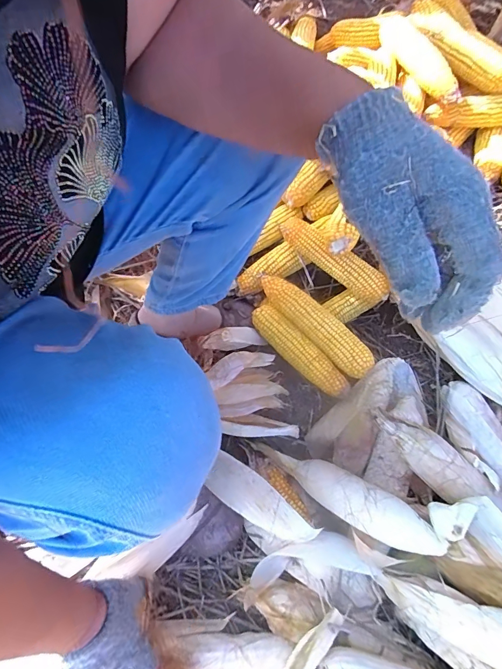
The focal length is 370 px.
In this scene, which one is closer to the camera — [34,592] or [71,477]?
[71,477]

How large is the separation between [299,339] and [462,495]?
322 mm

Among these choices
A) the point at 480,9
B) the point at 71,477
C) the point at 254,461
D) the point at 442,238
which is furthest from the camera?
the point at 480,9

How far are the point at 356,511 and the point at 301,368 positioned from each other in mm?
234

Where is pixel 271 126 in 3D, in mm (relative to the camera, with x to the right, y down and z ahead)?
(15, -154, 277)

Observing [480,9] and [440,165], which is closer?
[440,165]

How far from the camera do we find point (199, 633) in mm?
498

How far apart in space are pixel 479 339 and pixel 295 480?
0.363 metres

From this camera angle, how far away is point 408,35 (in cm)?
72.0

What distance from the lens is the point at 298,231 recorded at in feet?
2.124

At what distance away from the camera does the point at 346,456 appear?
0.565 meters

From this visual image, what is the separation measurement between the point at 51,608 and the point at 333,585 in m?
0.340

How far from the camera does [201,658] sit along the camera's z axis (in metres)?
0.472

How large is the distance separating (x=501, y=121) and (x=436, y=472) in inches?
27.43

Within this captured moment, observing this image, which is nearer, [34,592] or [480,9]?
[34,592]

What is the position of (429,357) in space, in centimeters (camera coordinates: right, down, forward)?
(31.7, 4.1, 66.5)

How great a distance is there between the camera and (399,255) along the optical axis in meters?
0.219

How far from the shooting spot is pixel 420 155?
8.39 inches

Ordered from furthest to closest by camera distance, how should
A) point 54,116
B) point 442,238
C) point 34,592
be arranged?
point 34,592, point 442,238, point 54,116

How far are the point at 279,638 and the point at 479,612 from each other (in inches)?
9.45

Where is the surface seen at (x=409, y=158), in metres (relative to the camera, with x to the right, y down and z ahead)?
(0.090, -0.100, 0.212)

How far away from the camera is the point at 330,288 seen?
734mm

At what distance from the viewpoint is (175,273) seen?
51.5cm
